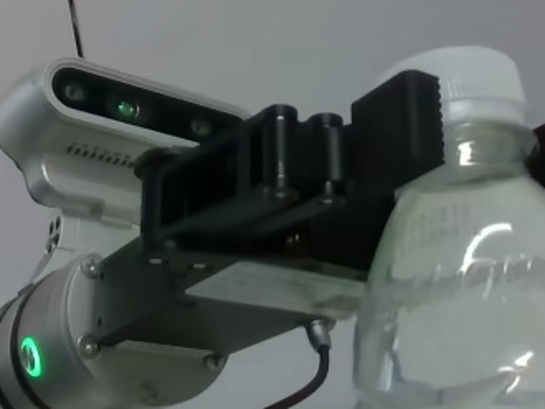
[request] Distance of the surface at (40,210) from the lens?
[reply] Roughly 743 mm.
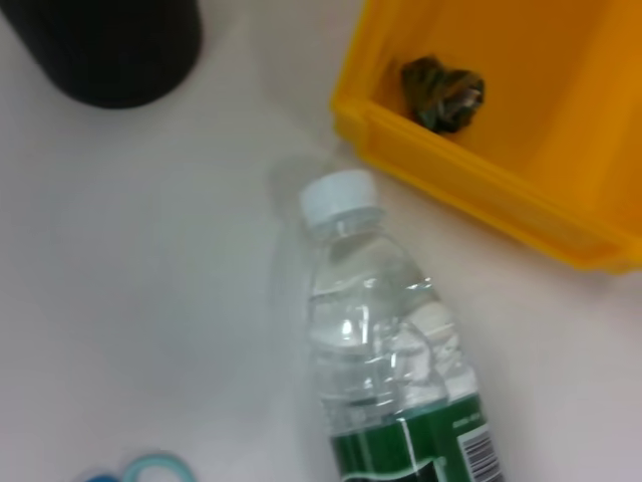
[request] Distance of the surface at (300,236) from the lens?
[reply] Roughly 280 mm.
